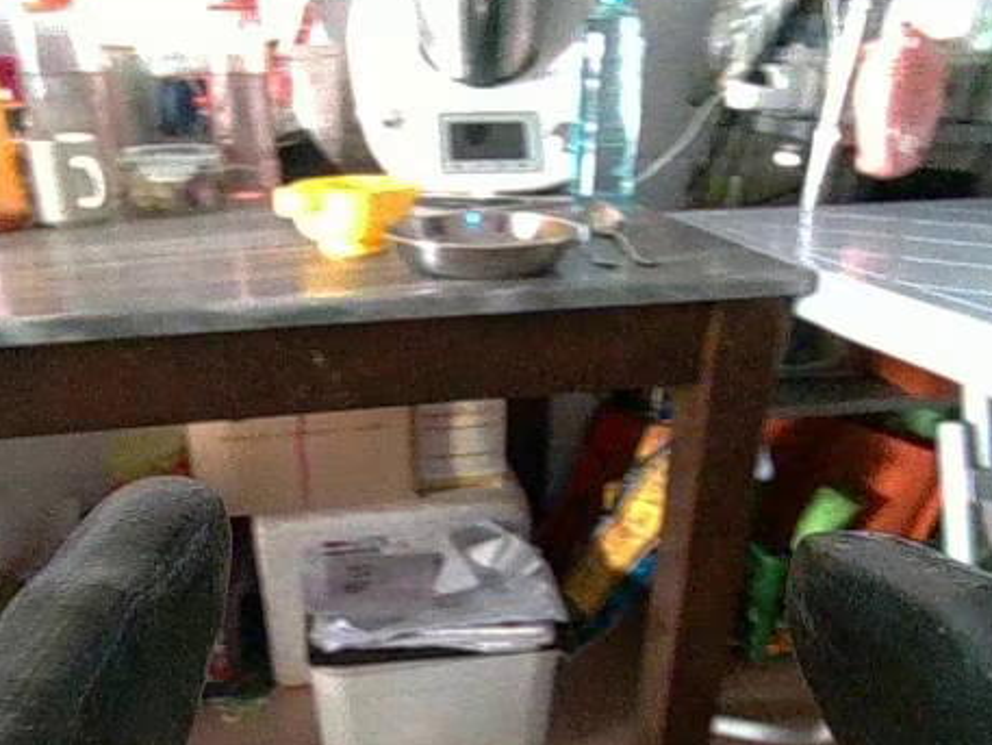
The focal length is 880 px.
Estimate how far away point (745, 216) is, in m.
0.954
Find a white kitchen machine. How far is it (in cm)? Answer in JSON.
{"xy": [482, 87], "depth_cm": 102.3}
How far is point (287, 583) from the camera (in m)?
1.218
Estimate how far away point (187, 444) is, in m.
1.156
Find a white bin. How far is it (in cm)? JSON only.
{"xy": [430, 663], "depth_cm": 104.9}
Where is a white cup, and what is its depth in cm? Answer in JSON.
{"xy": [66, 179], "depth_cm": 87.8}
